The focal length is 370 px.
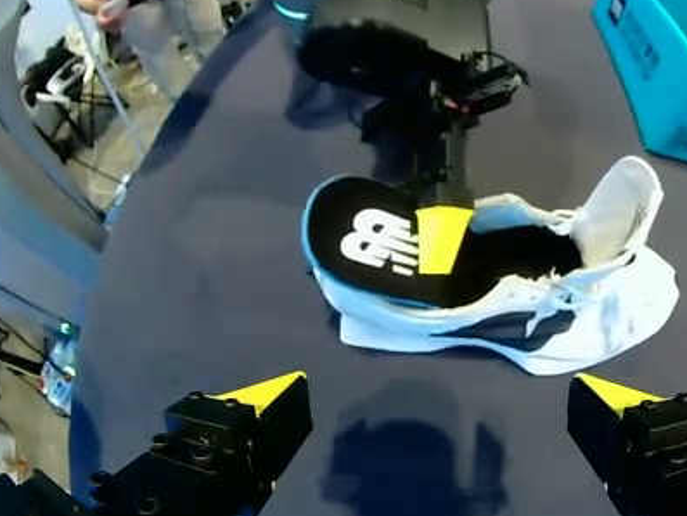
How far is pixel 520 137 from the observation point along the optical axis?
1.123ft

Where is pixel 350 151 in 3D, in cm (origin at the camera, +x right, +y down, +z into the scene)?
(0.4, -11.0, 37.0)

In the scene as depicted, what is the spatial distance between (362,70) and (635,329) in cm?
24.2

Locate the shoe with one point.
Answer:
[590,291]

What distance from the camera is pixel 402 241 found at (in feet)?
0.63

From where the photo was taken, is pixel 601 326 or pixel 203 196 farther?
pixel 203 196

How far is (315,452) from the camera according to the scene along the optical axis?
26.0 cm

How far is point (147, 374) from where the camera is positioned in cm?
31.2

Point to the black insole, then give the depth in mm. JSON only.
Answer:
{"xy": [367, 239], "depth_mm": 185}

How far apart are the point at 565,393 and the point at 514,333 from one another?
3.61 inches

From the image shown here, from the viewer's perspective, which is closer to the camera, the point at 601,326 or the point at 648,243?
the point at 601,326

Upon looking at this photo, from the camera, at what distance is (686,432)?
49 millimetres

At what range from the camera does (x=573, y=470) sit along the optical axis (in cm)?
21.0

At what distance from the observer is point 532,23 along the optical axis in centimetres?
43.3

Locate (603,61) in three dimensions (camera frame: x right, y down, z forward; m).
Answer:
(0.364, -0.299, 0.379)

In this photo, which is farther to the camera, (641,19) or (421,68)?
(641,19)

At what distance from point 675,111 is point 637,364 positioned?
0.912ft

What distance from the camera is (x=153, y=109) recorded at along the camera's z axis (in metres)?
1.73

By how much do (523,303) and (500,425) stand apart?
0.12 meters
